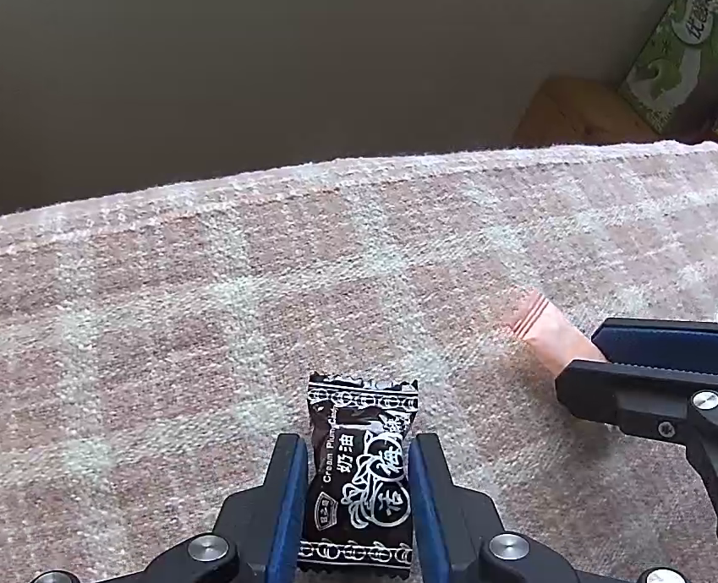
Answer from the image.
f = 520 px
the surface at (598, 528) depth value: 133 mm
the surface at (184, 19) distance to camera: 454 mm
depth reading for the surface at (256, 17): 486 mm
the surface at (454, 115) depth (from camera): 726 mm
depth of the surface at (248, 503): 86 mm
